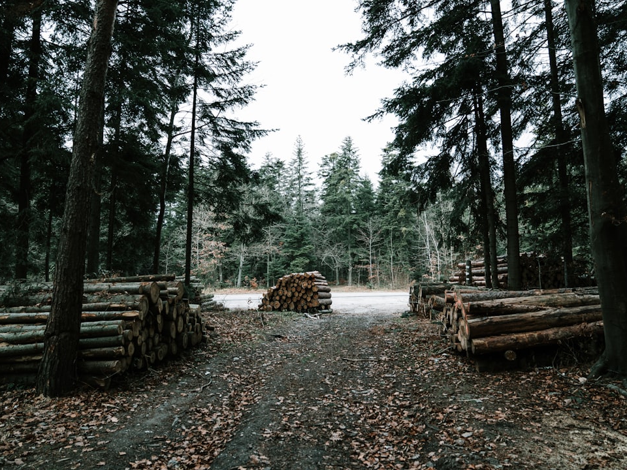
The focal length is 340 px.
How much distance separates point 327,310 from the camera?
1524 cm

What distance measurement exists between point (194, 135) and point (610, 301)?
13.5m

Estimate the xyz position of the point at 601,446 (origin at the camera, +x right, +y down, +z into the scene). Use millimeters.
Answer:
(2684, 1972, 3113)

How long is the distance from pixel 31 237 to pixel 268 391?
9.67 metres

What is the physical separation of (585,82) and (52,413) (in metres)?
8.29

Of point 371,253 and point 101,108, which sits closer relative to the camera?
point 101,108

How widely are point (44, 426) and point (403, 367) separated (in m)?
5.28

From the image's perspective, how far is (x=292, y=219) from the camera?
123ft

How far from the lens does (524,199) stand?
36.5 feet

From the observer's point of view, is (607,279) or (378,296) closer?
(607,279)

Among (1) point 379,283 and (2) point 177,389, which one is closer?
(2) point 177,389

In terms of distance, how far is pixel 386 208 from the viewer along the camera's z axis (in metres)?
36.6

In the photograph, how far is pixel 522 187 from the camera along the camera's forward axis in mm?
11175

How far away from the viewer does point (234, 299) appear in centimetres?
2040

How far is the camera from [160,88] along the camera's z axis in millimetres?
12414

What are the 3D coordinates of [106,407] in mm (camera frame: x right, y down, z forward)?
(-2717, 2269, 4612)

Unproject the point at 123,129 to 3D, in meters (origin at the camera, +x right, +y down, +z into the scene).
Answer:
(-6.73, -3.73, 12.42)

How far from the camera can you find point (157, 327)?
6542 millimetres

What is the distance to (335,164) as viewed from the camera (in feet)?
136

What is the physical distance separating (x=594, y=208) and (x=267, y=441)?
5.19 meters

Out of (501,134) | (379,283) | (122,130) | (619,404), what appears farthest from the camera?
(379,283)

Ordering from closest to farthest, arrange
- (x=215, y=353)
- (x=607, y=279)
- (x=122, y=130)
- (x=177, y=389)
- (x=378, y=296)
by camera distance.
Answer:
1. (x=607, y=279)
2. (x=177, y=389)
3. (x=215, y=353)
4. (x=122, y=130)
5. (x=378, y=296)

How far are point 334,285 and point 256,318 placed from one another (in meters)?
27.6
